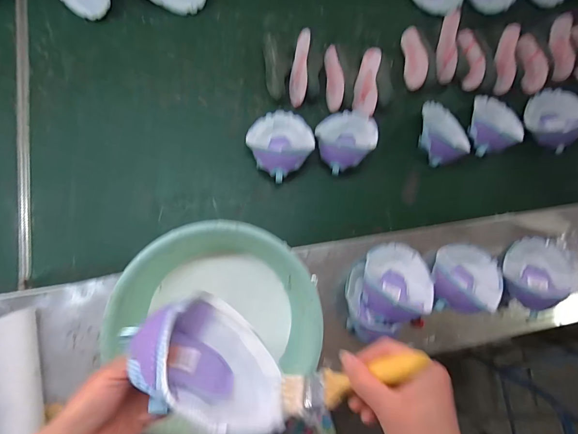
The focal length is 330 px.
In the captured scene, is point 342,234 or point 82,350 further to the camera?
point 342,234

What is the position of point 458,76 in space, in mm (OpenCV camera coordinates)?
(397, -329, 762)

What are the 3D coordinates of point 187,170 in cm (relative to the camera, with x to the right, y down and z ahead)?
(-20.4, -9.3, 65.2)

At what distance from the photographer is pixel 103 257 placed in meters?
0.601

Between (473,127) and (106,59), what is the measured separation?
0.781m

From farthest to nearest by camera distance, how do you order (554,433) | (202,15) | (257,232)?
(554,433) > (202,15) > (257,232)

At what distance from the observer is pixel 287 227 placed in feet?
2.169

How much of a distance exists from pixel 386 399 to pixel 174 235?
14.17 inches

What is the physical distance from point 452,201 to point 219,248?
0.532m

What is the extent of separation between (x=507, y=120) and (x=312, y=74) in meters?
0.440

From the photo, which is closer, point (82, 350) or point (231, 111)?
point (82, 350)

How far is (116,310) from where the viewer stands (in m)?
0.459

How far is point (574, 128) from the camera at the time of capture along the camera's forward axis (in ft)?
2.364

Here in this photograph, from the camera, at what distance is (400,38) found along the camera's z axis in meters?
0.754

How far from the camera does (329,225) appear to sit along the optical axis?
2.210 feet

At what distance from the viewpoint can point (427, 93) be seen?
0.731 meters

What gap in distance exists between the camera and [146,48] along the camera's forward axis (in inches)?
26.38

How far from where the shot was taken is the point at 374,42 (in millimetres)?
754

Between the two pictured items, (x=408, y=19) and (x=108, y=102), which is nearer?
(x=108, y=102)

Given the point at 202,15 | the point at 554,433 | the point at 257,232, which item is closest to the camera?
the point at 257,232

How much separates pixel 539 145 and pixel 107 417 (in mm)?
933

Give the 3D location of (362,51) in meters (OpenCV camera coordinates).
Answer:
(0.163, -0.368, 0.723)

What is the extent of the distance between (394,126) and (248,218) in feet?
1.201
